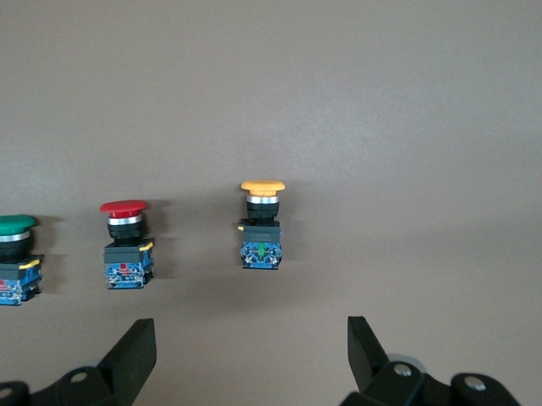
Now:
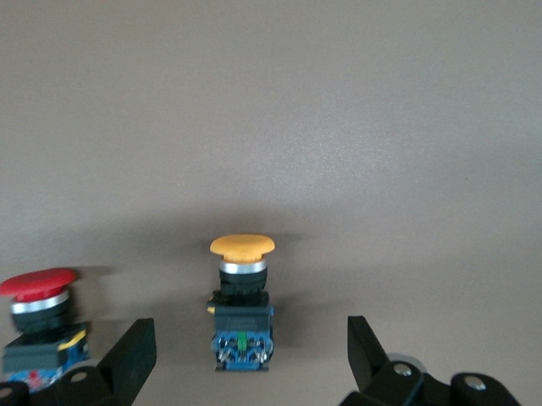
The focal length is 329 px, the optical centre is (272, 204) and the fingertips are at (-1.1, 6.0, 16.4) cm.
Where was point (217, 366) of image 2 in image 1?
[243, 266]
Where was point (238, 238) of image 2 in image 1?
[260, 181]
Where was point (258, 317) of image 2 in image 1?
[272, 233]
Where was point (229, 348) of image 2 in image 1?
[252, 254]
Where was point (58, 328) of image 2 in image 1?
[137, 237]
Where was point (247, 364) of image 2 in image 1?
[264, 265]
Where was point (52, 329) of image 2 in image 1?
[134, 237]
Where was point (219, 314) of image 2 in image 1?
[246, 230]
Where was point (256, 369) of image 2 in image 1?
[270, 268]
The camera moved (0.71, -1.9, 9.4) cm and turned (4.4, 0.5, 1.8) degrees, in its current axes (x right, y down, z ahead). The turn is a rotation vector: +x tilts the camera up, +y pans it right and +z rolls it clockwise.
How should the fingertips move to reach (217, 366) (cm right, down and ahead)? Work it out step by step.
Match in image 1: (243, 266)
Lens distortion: small
Without the rotation = (243, 266) rotated by (-4.4, -0.5, -1.8) degrees = (242, 294)
Shift in y = 294 − 366 = -72 px
Pixels from centre = 294 − 204 = 90 px
Depth = (focal length × move down − pixels from centre × move ahead) / shift = (329 × (-1.9) − 90 × 9.4) / (-72) = (-625.1 − 846) / (-72) = -1471.1 / (-72) = 20.4 cm
Right of the camera ≈ -3.5 cm
Down from the camera ≈ 10.2 cm
Offset = (right, down, depth) − fingertips = (-3.5, 10.2, 20.4) − (-1.1, 6.0, 16.4) = (-2.4, 4.2, 4.0) cm
Between the fingers? no
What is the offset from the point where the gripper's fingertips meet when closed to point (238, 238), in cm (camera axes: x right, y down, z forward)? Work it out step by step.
Match in image 1: (260, 181)
Lens distortion: small
Without the rotation = (260, 181) rotated by (-4.4, -0.5, -1.8) degrees = (257, 207)
Shift in y = 207 − 238 = -31 px
Pixels from centre = 207 − 204 = 3 px
Depth = (focal length × move down − pixels from centre × move ahead) / shift = (329 × (-1.9) − 3 × 9.4) / (-31) = (-625.1 − 28.2) / (-31) = -653.3 / (-31) = 21.1 cm
Right of the camera = (x − centre x) × depth / focal length = (238 − 272) × 21.1 / 329 = -2.2 cm
Down from the camera = (y − centre y) × depth / focal length = (238 − 204) × 21.1 / 329 = 2.2 cm
Offset = (right, down, depth) − fingertips = (-2.2, 2.2, 21.1) − (-1.1, 6.0, 16.4) = (-1.1, -3.8, 4.7) cm
Between the fingers? no
